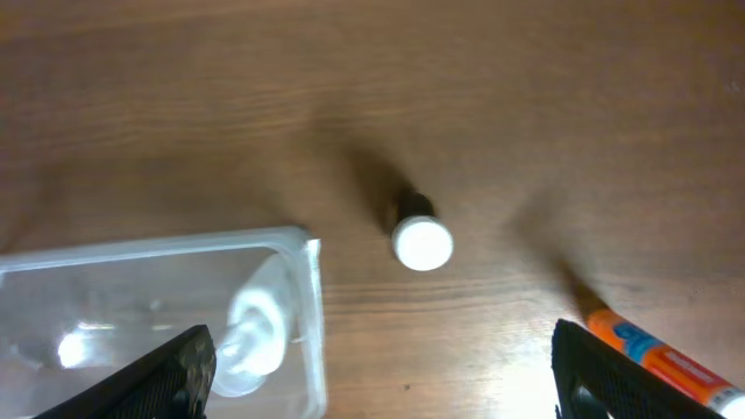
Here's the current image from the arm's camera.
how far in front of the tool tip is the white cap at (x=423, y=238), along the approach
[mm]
About 120 mm along the axis.
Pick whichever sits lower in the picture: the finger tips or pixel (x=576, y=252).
In the picture, the finger tips appear lower than pixel (x=576, y=252).
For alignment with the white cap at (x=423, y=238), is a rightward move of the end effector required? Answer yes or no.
Yes.
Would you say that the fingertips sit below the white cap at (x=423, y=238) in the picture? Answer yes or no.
Yes.
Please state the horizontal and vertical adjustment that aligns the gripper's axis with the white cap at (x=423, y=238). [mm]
It's 30 mm right and 35 mm down in the gripper's frame.
